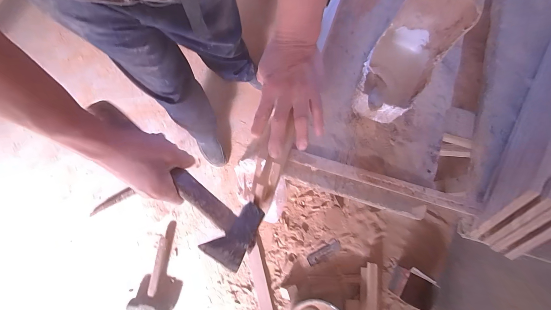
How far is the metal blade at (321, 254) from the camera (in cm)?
105.8
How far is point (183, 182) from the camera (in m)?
0.33
